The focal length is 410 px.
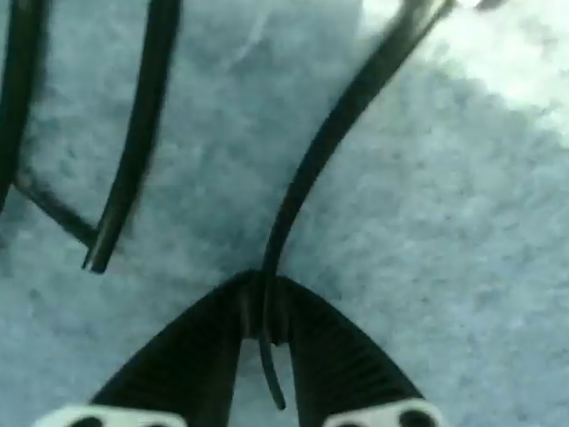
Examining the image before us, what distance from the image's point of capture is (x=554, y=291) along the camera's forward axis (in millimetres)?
111

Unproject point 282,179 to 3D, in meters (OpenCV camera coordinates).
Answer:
(-0.001, -0.008, 0.096)

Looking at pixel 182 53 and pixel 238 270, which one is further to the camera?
pixel 238 270

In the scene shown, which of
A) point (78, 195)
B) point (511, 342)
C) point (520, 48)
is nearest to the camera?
point (520, 48)

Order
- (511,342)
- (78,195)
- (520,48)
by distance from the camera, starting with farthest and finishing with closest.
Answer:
(511,342), (78,195), (520,48)

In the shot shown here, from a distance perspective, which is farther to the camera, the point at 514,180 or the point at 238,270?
the point at 238,270

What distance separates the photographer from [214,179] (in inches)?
3.82

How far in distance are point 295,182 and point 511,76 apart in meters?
0.049

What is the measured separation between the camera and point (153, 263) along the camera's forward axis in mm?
115

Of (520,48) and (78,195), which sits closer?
(520,48)

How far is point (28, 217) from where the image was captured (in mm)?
108

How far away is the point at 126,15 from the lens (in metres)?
0.077

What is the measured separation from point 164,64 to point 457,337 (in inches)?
4.35

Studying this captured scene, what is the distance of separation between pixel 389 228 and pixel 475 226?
0.82 inches

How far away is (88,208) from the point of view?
4.14 inches

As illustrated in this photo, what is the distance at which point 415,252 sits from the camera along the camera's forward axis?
0.348 ft

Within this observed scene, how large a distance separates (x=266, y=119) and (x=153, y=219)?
0.041 meters

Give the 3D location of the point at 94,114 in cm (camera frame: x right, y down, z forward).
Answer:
(-4.0, -2.1, 8.9)

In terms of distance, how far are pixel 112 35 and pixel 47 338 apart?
110mm

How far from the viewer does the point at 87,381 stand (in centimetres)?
15.7

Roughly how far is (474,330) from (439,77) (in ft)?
0.261

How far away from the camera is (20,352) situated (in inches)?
5.90

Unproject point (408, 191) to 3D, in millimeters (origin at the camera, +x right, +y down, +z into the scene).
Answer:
(29, -5, 95)
